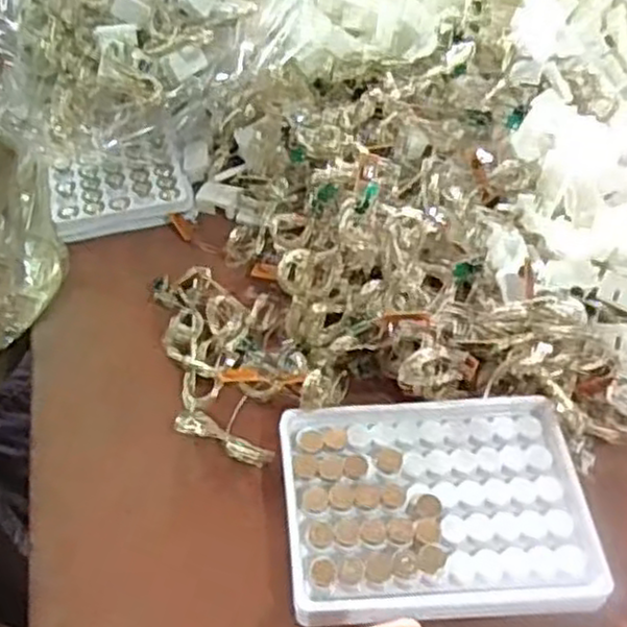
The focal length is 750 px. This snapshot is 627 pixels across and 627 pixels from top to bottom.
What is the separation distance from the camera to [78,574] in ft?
1.11

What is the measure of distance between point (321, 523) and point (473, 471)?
75 millimetres

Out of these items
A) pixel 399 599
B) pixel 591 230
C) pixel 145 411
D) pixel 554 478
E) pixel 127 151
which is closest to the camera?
pixel 399 599

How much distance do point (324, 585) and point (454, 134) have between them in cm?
28.2

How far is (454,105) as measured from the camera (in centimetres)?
48.1

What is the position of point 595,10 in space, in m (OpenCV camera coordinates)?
(0.201, -0.218, 0.562)

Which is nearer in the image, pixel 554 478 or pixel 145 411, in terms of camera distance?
pixel 554 478

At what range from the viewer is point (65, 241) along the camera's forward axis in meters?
0.46

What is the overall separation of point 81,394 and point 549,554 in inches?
9.48

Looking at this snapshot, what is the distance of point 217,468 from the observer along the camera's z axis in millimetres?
371

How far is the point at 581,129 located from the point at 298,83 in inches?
7.13

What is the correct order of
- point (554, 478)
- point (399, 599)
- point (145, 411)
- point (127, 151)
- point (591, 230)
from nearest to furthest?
point (399, 599), point (554, 478), point (145, 411), point (591, 230), point (127, 151)

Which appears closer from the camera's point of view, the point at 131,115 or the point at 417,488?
the point at 417,488

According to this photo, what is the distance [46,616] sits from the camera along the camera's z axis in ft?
1.07

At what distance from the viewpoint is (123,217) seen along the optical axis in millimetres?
469

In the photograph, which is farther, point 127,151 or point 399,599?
point 127,151

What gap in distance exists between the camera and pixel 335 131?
0.45 meters

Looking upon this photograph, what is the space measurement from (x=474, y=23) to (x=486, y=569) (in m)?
0.37

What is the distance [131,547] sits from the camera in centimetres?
34.6

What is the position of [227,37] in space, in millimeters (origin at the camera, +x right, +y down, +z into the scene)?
(-58, -185, 499)

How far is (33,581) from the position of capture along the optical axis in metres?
0.33

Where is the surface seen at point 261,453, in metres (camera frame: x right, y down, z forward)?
(-0.027, 0.069, 0.370)

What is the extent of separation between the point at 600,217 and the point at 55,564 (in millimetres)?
343
